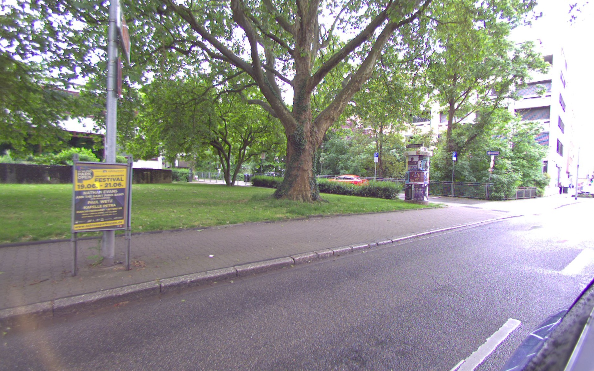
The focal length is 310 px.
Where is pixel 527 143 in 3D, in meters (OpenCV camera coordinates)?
(22.70, -3.57, 29.80)

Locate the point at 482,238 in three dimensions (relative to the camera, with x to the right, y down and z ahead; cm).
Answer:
(521, 149, 845)

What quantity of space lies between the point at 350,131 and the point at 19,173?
32777 mm

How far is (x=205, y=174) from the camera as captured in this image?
2074 inches

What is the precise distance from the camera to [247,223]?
8.46 meters

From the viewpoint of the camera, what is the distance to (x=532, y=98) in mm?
38485

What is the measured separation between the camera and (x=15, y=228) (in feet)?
19.8

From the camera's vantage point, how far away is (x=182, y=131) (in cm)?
1884

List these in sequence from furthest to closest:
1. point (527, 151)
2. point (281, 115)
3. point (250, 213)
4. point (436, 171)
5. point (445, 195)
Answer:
point (527, 151), point (436, 171), point (445, 195), point (281, 115), point (250, 213)

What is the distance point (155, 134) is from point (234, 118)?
6096 millimetres

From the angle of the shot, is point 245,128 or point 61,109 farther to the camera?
point 245,128

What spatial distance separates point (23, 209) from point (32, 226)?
326 cm

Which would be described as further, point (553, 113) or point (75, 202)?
point (553, 113)

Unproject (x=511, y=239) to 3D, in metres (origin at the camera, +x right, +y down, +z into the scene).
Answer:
(5.81, 1.47, 8.16)

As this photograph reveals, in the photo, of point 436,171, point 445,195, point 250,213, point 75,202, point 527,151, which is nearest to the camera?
point 75,202

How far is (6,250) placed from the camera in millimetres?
5140

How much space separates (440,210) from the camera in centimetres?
1404

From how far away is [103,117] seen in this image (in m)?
14.5

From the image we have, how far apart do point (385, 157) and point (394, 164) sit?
11.9 feet

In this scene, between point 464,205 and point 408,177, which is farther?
point 464,205

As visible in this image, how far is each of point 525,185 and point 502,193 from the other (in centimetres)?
841

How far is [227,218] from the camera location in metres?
8.55

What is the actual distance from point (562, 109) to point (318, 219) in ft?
163
